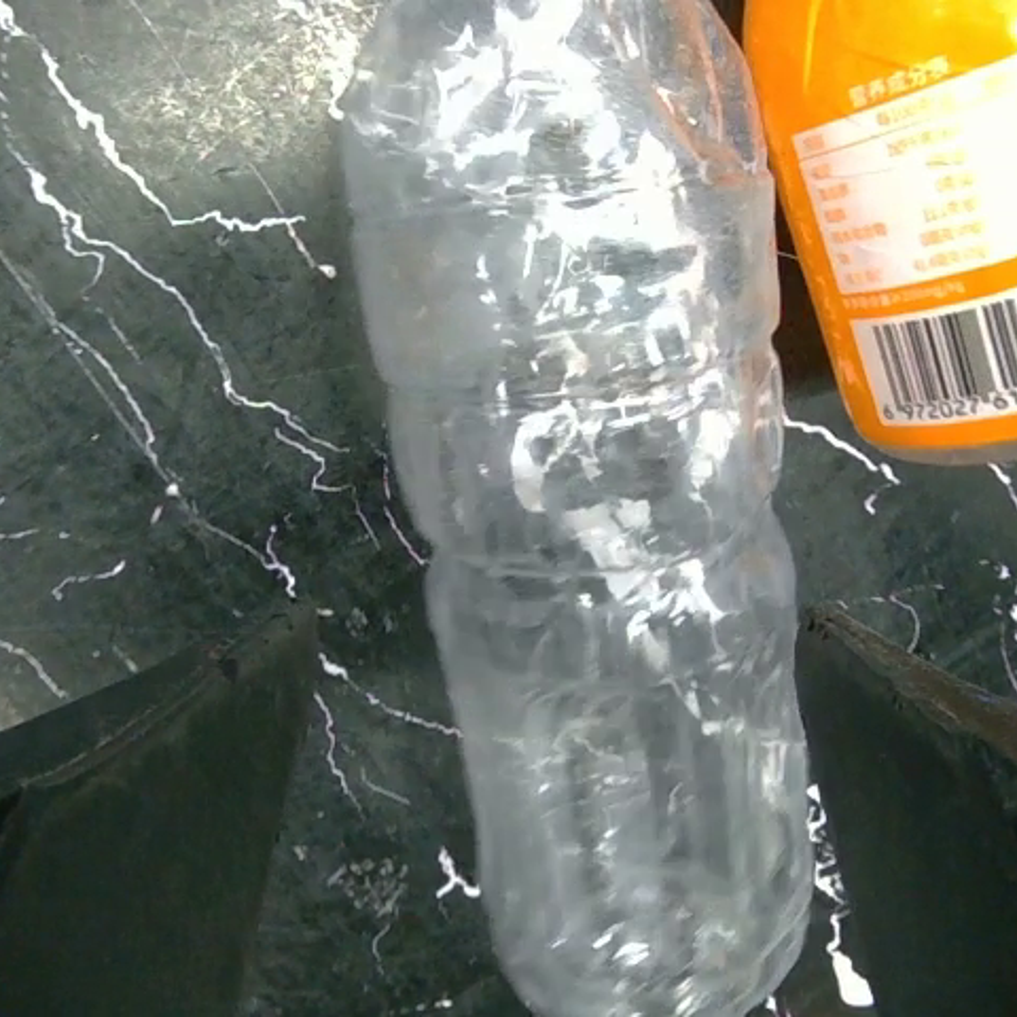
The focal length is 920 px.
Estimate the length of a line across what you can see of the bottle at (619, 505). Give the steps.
Physical span ≈ 5.5 cm
Opposite edges: (414, 518), (769, 496)
Span in pixels = √((769 - 414)² + (518 - 496)²) = 356 px
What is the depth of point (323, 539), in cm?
17.4
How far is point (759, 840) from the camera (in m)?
0.156
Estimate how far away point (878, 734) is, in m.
0.109
